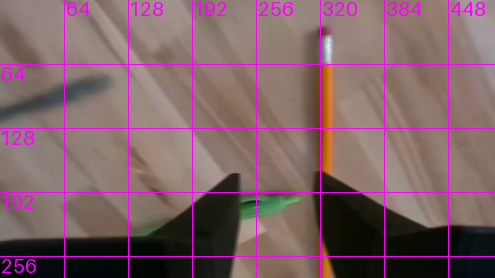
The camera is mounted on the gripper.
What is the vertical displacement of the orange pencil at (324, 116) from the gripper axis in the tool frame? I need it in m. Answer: 0.015 metres up
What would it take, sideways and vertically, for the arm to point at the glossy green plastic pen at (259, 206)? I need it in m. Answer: 0.005 metres to the left, 0.050 metres down
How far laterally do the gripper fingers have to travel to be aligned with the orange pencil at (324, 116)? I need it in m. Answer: 0.034 metres to the right
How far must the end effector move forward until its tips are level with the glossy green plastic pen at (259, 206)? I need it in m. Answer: 0.051 metres
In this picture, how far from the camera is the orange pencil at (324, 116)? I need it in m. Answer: 0.154 metres
